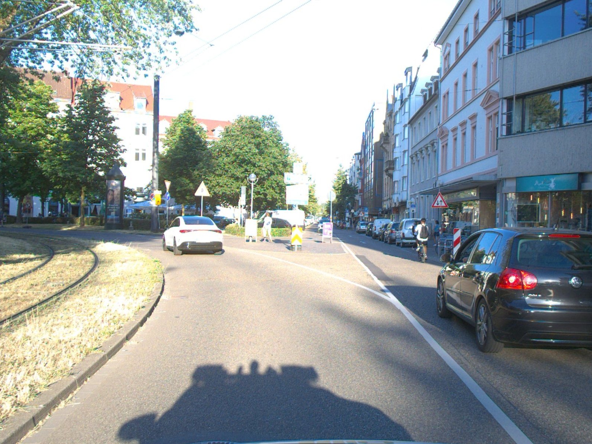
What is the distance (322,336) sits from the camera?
25.9 ft

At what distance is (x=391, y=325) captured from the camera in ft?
29.0

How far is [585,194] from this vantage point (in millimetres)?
30233

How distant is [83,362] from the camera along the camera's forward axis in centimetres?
609

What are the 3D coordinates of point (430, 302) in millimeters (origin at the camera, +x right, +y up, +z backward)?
(2617, -1481, -11511)

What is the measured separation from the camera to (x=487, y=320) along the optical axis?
7087mm

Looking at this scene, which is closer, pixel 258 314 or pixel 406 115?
pixel 258 314

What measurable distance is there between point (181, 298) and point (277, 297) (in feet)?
6.20

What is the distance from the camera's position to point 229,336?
26.1ft

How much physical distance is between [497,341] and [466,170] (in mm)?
34050

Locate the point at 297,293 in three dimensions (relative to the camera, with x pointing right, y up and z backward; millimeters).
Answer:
(40, -1430, -12617)

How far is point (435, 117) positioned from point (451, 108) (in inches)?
281

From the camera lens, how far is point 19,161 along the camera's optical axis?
196 ft

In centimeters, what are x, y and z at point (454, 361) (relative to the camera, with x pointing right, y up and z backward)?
(176, -148, -661)

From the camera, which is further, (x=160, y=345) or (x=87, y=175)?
(x=87, y=175)

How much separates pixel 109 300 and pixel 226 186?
127 ft

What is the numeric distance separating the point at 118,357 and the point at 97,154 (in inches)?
1973

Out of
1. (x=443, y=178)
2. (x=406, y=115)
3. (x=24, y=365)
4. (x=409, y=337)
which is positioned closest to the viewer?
(x=24, y=365)

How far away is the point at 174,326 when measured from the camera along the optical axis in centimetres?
870

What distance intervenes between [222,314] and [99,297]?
8.88ft

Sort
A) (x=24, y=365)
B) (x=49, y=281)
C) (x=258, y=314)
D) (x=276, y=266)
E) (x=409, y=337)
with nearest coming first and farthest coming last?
(x=24, y=365) < (x=409, y=337) < (x=258, y=314) < (x=49, y=281) < (x=276, y=266)

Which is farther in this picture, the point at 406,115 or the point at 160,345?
the point at 406,115

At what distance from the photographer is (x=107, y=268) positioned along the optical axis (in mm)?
17716
